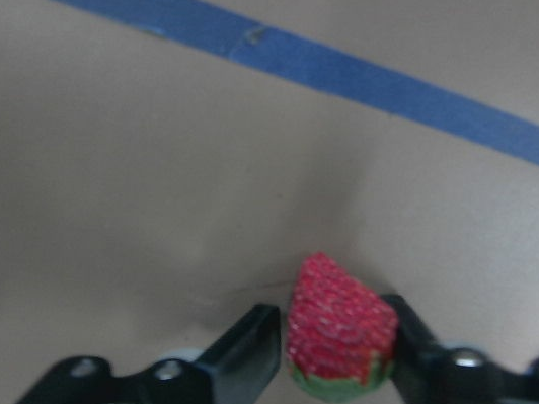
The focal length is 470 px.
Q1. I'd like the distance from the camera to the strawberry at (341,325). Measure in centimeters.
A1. Depth: 11.6 centimeters.

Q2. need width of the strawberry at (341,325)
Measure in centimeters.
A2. The strawberry at (341,325): about 2.7 centimeters.

